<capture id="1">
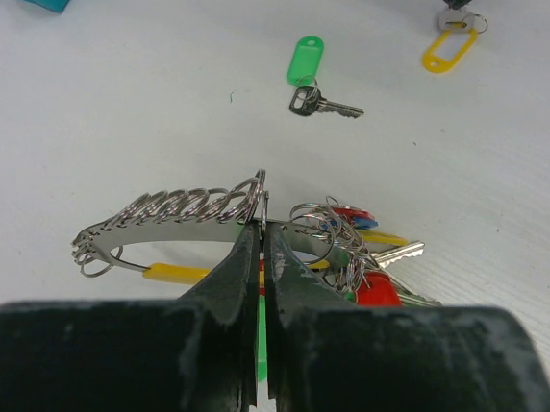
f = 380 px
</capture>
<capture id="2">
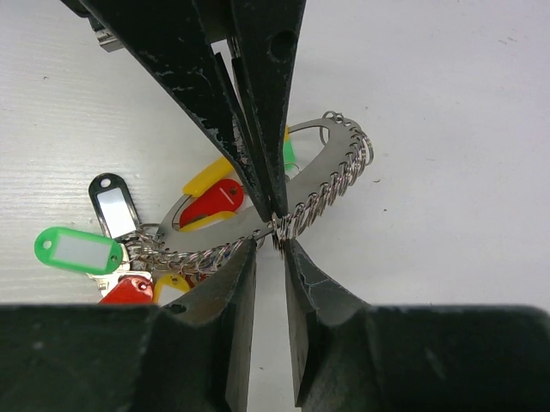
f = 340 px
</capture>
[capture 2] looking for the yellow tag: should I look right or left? Left.
